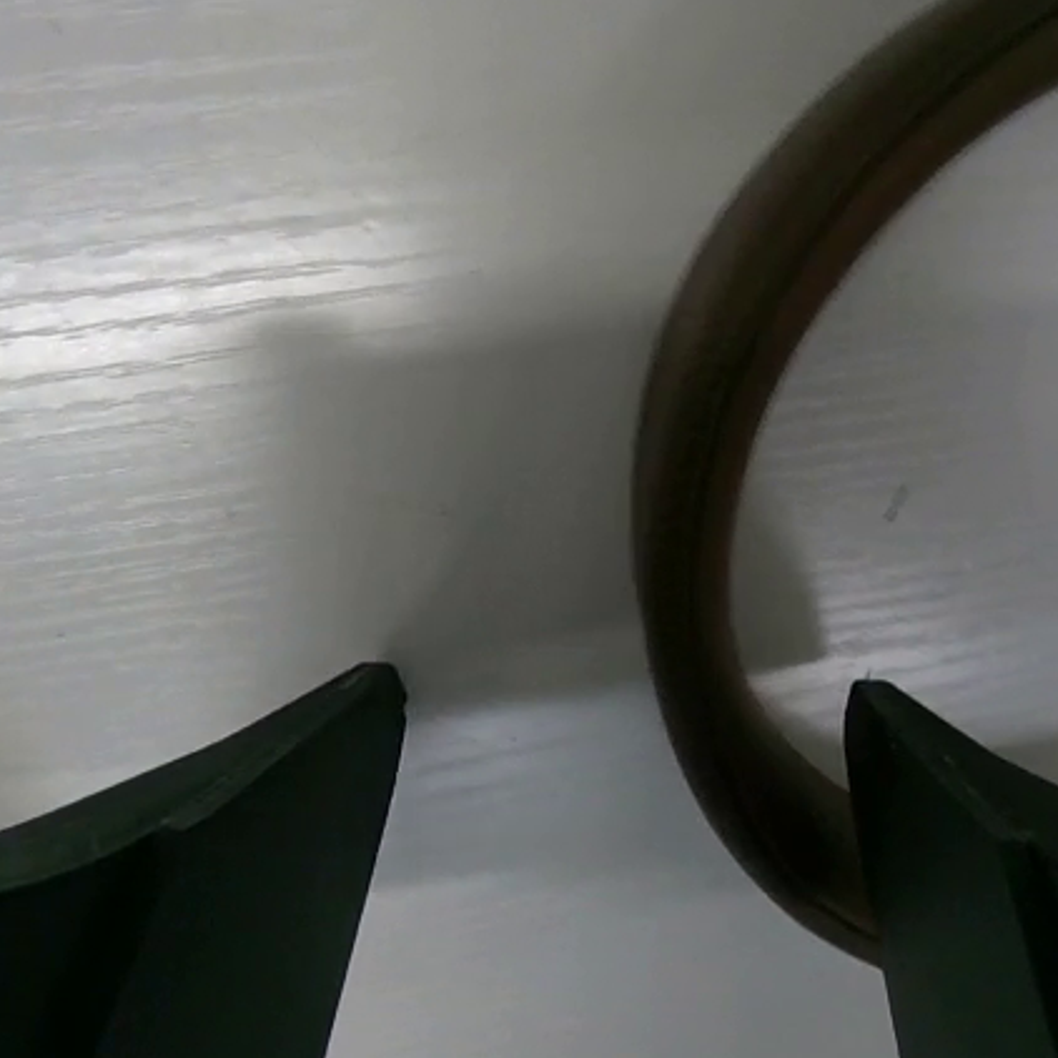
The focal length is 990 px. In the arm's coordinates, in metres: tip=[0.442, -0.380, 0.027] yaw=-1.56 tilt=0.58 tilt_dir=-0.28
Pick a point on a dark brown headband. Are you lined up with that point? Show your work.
Dark brown headband: at (1016, 33)
Where the gripper would land: (609, 669)
Error right in the image ≈ 0.039 m
Error up in the image ≈ 0.085 m
Image right, in the arm's axes = (cos(yaw), sin(yaw)) = (cos(-1.56), sin(-1.56)) = (0.011, -1.000)
Image up, in the arm's axes = (-sin(yaw), cos(yaw)) = (1.000, 0.011)
Move = error right × image right + error up × image up = 0.039 × (0.011, -1.000) + 0.085 × (1.000, 0.011) = (0.085, -0.038) m
Goal = tip + move = (0.442, -0.380) + (0.085, -0.038) = (0.527, -0.418) m
Length of the move = √(0.085² + (-0.038)²) = 0.093 m
Lined up (within 0.02 m)? 0.093 ≥ 0.02, so no
